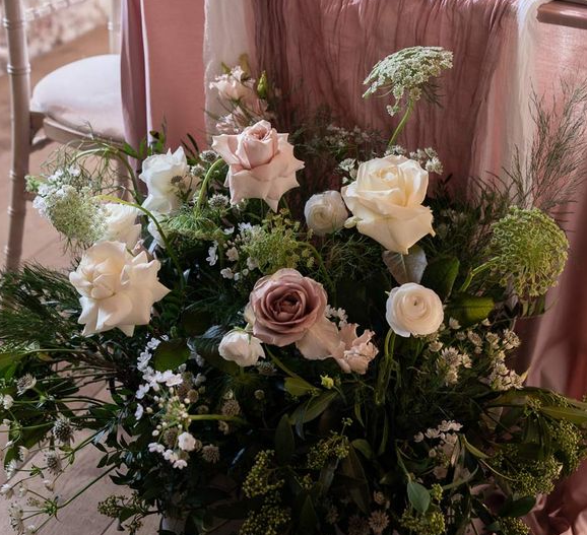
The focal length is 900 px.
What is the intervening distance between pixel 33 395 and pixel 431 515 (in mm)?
559

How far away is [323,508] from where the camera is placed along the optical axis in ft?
3.65

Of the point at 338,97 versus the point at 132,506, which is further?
the point at 338,97

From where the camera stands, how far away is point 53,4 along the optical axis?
1.98 m

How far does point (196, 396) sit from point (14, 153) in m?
1.00

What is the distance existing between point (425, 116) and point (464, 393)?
0.47 meters

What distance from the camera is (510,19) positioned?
129 cm

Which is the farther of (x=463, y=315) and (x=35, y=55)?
(x=35, y=55)

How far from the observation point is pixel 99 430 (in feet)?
4.05

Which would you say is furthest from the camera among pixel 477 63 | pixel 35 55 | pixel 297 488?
pixel 35 55

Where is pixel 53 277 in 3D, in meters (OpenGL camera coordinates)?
(-0.34, -0.01, -1.30)

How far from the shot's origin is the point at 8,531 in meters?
1.55

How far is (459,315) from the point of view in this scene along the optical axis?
45.4 inches

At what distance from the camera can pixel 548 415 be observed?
1.17 m

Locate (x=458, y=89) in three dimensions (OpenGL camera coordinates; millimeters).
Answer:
(252, 271, -1360)

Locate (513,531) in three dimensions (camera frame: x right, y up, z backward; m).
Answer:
(0.27, -0.33, -1.11)

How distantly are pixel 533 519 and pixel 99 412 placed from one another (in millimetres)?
790

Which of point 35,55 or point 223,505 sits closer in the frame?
point 223,505

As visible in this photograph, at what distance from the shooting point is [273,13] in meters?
1.44

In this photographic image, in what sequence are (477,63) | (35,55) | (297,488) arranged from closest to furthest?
(297,488) → (477,63) → (35,55)

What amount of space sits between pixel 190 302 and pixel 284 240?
0.85ft

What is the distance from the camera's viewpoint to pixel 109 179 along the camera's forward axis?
1.43m

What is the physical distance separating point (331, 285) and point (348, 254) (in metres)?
0.06
